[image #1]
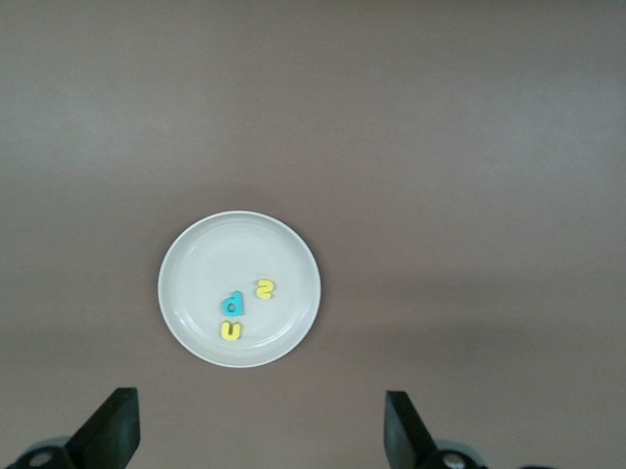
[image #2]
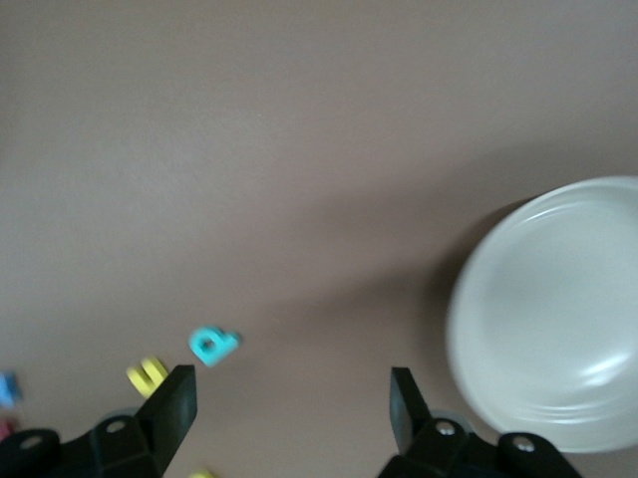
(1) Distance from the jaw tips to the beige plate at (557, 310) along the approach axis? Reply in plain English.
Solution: Estimated 118 millimetres.
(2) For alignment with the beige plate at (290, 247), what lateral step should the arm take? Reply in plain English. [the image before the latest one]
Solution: 11 millimetres right, approximately.
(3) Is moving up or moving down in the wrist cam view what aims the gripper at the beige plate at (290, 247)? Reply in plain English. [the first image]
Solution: Up, toward the beige plate at (290, 247).
